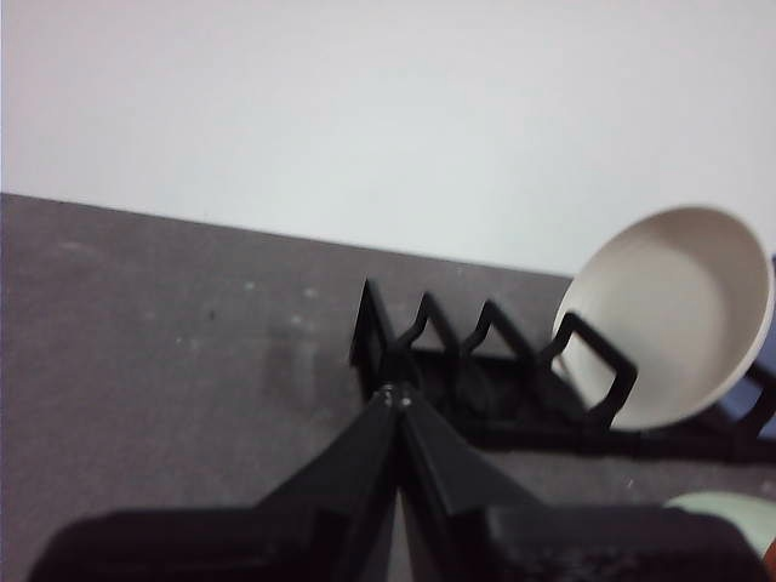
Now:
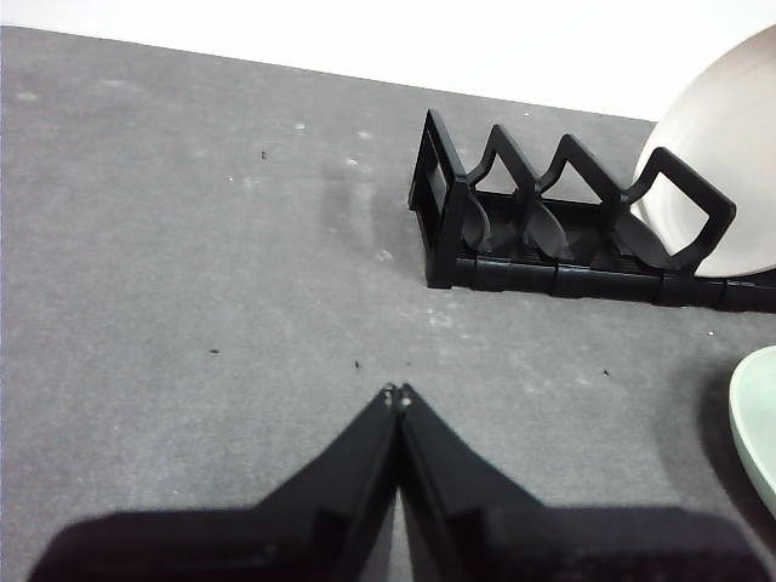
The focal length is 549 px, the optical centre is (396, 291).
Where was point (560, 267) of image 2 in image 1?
[489, 422]
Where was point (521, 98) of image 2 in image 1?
[455, 256]
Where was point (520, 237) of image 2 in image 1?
[453, 391]
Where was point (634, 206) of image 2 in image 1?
[555, 361]
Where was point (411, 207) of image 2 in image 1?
[352, 363]
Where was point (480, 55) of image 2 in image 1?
[416, 220]
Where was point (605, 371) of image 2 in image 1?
hidden
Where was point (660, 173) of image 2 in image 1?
[573, 334]
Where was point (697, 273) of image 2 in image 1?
[612, 427]
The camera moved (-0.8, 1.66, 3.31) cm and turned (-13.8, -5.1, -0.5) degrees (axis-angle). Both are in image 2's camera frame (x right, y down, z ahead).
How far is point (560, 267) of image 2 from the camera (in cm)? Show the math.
Same point in image 1: (489, 422)
Lens distortion: small
Without the rotation = (489, 422) rotated by (13.8, 5.1, 0.5) degrees = (536, 289)
Shift in x = 536 - 560 = -24 px
Pixels from centre = 536 - 396 = 140 px
Depth = (focal length · move right - pixels from centre · move ahead) / shift = (549 · (-0.8) - 140 · 3.31) / (-24) = (-439.2 - 463.4) / (-24) = -902.6 / (-24) = 37.6 cm
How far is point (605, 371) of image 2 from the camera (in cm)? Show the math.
Same point in image 1: hidden, so can't triangulate
Depth ≈ 33.0 cm
